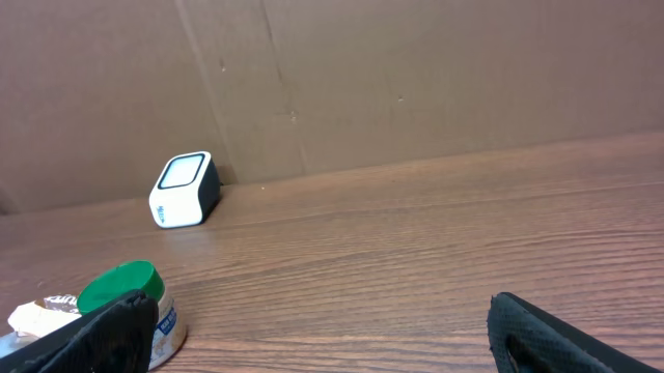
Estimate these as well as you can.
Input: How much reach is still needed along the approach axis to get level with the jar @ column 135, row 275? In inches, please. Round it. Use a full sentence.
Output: The jar @ column 135, row 275 lies ahead of the gripper tips, along the gripper axis, by 7 inches.
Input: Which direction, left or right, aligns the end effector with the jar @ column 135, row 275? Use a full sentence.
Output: To line up with the jar @ column 135, row 275, the gripper must shift left.
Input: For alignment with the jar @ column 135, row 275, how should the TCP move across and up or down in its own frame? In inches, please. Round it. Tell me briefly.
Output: Shift 7 inches to the left and 5 inches down.
